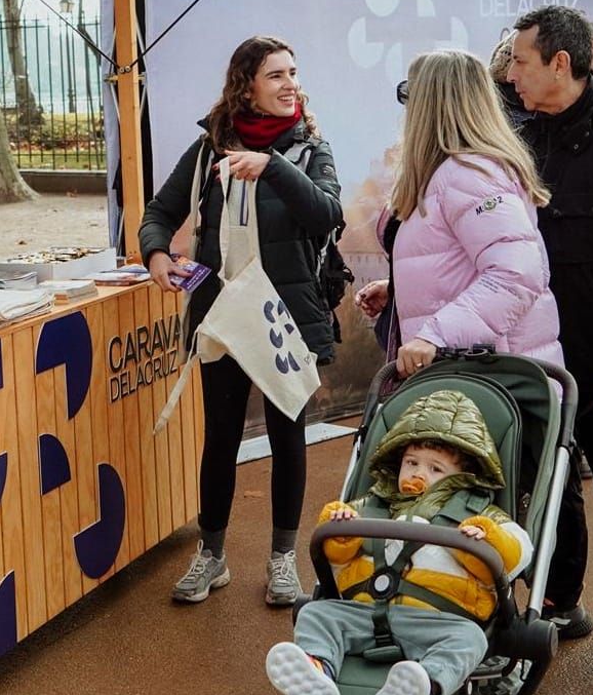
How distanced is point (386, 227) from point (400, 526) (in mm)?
1449

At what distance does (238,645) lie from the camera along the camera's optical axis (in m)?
4.41

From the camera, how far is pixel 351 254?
23.1 feet

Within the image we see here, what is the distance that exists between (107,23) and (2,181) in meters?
13.3

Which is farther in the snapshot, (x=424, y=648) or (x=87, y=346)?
(x=87, y=346)

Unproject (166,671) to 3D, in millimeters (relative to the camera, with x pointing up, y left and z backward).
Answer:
(-1013, 408, -4236)

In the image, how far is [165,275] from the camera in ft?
15.0

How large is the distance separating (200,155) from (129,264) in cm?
84

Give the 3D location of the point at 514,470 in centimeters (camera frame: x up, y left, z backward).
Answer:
(-29, -52, -317)

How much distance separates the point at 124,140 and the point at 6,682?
2.28 meters

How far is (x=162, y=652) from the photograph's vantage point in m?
4.38

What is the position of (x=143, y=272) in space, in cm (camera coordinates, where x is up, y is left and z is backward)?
(28, 58, -500)

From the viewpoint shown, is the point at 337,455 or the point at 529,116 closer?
the point at 529,116

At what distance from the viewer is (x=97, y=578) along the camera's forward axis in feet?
15.3

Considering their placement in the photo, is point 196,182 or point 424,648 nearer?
point 424,648

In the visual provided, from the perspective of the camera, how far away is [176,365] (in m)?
5.20

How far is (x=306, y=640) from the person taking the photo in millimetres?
2775

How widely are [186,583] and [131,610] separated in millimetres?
210

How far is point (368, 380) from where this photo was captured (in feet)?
24.6

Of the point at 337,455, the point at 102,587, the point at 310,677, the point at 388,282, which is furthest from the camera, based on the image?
the point at 337,455

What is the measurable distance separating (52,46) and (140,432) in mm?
16045

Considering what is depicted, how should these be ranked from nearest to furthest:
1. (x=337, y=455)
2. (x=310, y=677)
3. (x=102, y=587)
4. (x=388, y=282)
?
(x=310, y=677)
(x=388, y=282)
(x=102, y=587)
(x=337, y=455)

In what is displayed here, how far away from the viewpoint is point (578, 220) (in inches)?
157
